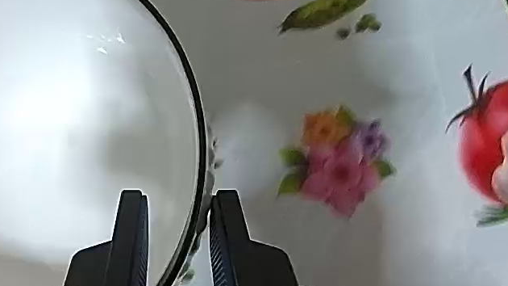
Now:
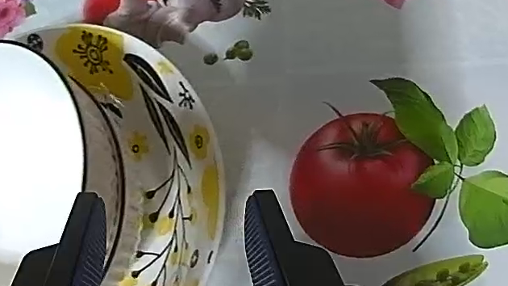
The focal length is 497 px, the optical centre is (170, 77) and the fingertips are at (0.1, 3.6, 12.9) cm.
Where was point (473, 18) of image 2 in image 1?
[428, 224]
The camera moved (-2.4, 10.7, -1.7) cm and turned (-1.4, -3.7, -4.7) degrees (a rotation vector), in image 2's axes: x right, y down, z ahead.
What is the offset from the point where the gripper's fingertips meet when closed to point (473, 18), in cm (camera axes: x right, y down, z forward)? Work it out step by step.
Match in image 1: (428, 224)
Lens distortion: too large to triangulate
Estimated depth ≈ 22.1 cm
Right of the camera ≈ 15.7 cm
Down from the camera ≈ -3.1 cm
From the fingertips = (right, down, depth) - fingertips = (15.7, -3.1, 22.1) - (0.1, 3.6, 12.9) = (15.6, -6.7, 9.2) cm
Between the fingers? no
